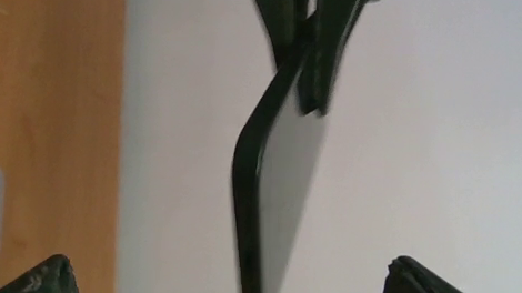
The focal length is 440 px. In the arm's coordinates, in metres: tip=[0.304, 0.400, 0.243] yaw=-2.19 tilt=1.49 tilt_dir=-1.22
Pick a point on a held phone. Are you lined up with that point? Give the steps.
Held phone: pixel (273, 192)
Going straight down, the gripper lands: left of the picture
Gap right in the picture ≈ 0.024 m
Gap up in the picture ≈ 0.025 m
Picture right, in the arm's axes = (cos(yaw), sin(yaw)) = (cos(-2.19), sin(-2.19)) = (-0.580, -0.814)
Picture up, in the arm's axes = (-sin(yaw), cos(yaw)) = (0.814, -0.580)
Move = gap right × picture right + gap up × picture up = 0.024 × (-0.580, -0.814) + 0.025 × (0.814, -0.580) = (0.006, -0.034) m
Target = tip + move = (0.304, 0.400) + (0.006, -0.034) = (0.310, 0.366) m
Distance to move = √(0.006² + (-0.034)²) = 0.035 m
Lined up (within 0.02 m)? 0.035 ≥ 0.02, so no
